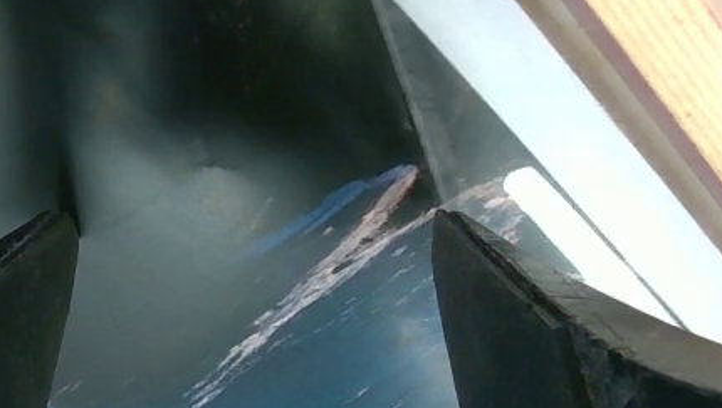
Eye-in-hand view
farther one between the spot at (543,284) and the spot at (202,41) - The spot at (202,41)
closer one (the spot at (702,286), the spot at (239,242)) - The spot at (239,242)
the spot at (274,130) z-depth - 145 mm
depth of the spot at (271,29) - 133 mm
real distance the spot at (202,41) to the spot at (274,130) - 24 mm
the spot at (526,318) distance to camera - 104 mm
